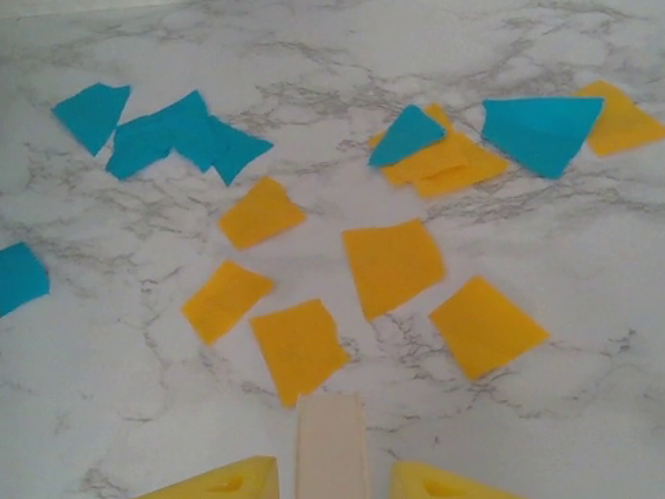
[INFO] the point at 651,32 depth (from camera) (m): 0.42
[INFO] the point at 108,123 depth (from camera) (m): 0.45
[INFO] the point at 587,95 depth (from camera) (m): 0.39
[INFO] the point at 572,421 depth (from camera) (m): 0.27
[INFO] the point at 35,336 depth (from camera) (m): 0.34
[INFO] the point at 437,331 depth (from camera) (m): 0.31
